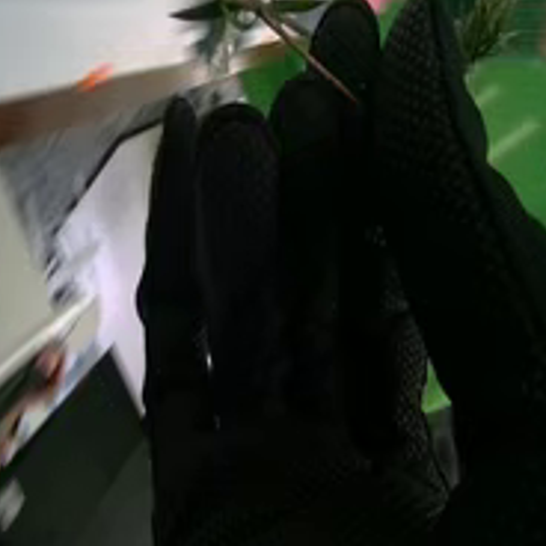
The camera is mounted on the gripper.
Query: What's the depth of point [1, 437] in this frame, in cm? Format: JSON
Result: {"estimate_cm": 56.5}
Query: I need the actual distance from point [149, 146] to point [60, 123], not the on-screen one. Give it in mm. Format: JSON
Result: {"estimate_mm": 2436}
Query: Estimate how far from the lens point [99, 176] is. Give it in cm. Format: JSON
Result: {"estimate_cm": 234.1}
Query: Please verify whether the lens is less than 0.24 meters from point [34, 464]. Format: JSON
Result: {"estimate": false}
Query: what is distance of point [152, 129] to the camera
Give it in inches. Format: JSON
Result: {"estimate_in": 99.1}
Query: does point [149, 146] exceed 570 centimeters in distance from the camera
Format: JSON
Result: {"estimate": false}
